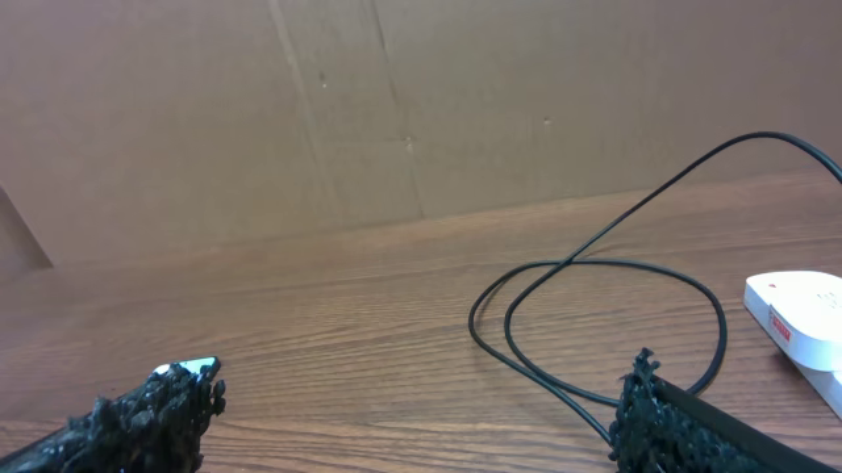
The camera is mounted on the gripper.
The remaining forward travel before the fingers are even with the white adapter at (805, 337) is 5.1 in.
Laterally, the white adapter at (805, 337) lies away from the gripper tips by 8.9 in to the right.
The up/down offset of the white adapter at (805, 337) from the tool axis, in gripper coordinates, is 3.4 in down.
